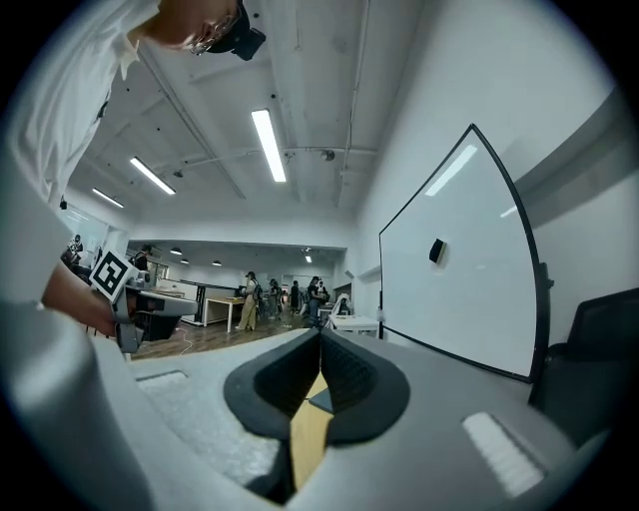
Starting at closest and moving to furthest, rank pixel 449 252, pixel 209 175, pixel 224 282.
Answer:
pixel 449 252 < pixel 209 175 < pixel 224 282

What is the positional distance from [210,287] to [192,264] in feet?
7.522

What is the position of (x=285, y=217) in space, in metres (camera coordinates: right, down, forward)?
(-0.815, -0.958, 3.698)

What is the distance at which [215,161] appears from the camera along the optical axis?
2.463 meters

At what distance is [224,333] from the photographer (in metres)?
2.926

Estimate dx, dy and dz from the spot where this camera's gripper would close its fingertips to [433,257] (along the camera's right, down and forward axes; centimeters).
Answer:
(58.9, -3.9, 54.7)

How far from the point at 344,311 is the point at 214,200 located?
4.635m

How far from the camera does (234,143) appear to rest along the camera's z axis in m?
2.221

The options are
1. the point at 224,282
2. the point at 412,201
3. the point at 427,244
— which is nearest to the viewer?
the point at 427,244

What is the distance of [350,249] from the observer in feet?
11.450

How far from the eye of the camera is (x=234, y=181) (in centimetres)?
322.6

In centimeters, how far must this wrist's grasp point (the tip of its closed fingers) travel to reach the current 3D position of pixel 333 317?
239.5

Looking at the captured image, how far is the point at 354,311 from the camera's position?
9.838 ft

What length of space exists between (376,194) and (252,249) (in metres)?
4.226

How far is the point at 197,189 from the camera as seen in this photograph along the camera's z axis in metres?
3.635

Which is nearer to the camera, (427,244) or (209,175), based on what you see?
(427,244)

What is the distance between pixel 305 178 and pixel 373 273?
7.630ft

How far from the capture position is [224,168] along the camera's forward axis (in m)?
2.772

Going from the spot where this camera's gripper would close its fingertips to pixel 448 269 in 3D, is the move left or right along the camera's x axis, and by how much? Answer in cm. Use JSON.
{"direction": "right", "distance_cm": 61.4}

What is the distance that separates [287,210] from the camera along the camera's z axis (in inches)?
147.63

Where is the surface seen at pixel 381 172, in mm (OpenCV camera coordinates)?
(884, -1144, 1848)

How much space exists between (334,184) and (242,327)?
14.040 feet

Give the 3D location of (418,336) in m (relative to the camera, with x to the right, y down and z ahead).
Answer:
(0.593, 0.479, 0.732)

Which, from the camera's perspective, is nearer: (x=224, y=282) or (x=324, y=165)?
(x=324, y=165)

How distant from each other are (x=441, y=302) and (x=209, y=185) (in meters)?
5.145

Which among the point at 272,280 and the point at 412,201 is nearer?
the point at 412,201

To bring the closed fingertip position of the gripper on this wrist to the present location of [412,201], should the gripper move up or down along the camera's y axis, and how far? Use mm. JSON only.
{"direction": "up", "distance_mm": 417}
